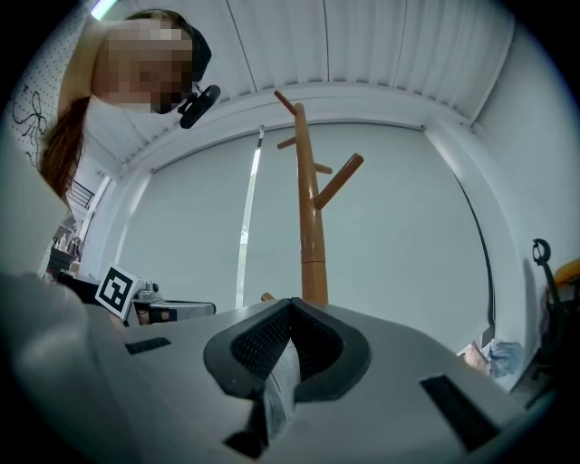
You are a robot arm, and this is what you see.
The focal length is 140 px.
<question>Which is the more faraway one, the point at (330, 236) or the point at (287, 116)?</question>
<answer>The point at (287, 116).</answer>
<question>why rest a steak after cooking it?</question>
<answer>So it keeps its juices</answer>
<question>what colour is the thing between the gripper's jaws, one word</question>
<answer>White</answer>
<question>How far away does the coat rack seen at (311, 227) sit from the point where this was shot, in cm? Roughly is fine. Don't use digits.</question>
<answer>Seventeen centimetres.</answer>
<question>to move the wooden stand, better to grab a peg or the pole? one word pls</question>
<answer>Pole</answer>
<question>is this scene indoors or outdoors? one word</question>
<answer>Indoors</answer>
